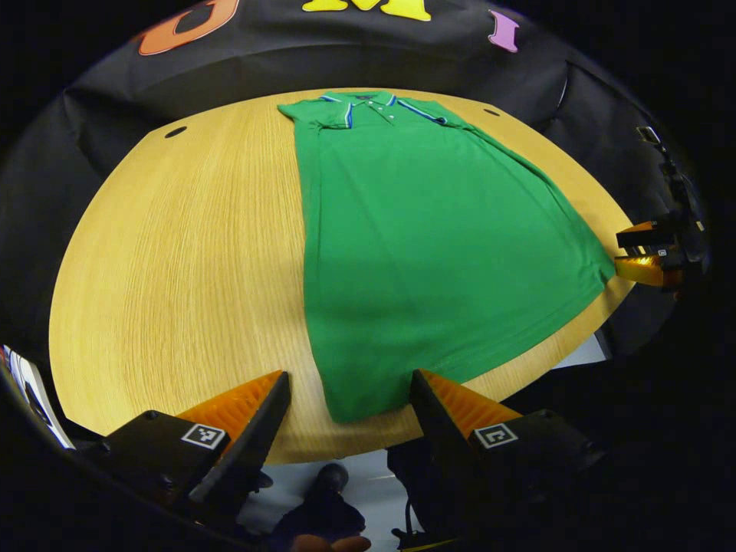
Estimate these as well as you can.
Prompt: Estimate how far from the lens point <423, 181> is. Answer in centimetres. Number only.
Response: 24.6

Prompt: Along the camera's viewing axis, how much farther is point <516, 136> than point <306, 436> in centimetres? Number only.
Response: 28.2

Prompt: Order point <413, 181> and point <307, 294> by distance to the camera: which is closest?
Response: point <307, 294>

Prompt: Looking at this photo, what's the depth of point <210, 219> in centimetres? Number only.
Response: 19.8

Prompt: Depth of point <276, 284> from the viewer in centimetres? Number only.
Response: 17.3

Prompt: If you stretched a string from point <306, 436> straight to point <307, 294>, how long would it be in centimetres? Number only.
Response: 11.4

